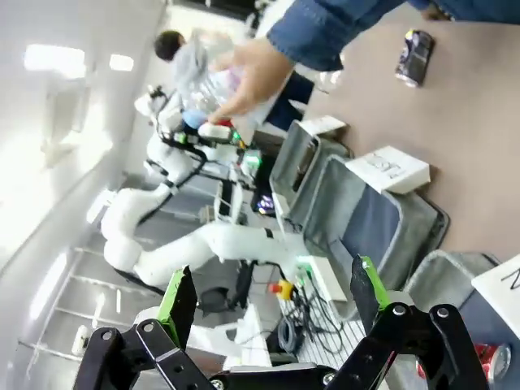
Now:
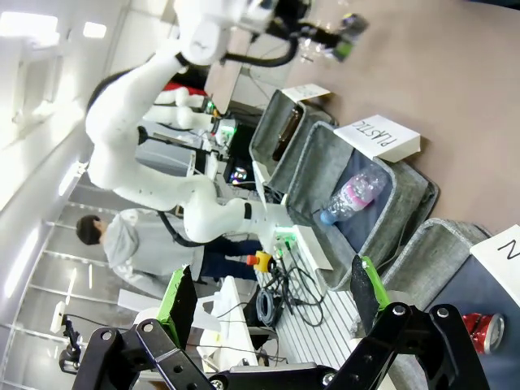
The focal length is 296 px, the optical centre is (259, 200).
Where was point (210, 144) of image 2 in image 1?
[236, 174]
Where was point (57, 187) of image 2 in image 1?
[85, 214]
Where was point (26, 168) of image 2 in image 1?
[54, 197]
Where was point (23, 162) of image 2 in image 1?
[52, 189]
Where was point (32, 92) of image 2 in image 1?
[61, 122]
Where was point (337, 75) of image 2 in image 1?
[352, 108]
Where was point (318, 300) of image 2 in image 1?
[338, 328]
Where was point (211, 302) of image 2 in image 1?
[235, 329]
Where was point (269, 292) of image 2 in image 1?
[291, 320]
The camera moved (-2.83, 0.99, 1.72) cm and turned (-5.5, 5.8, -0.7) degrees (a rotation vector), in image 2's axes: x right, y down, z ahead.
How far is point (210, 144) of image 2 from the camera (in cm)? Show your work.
Match in image 1: (236, 174)
Lens distortion: small
With the camera's turn undone = (236, 174) rotated by (5.5, -5.8, 0.7) degrees = (205, 144)
Shift in x = 205 − 210 = -5 px, too small to triangulate
Depth ≈ 215.9 cm
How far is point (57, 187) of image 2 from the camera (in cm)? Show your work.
Match in image 1: (85, 214)
Lens distortion: too large to triangulate
Depth ≈ 332.2 cm
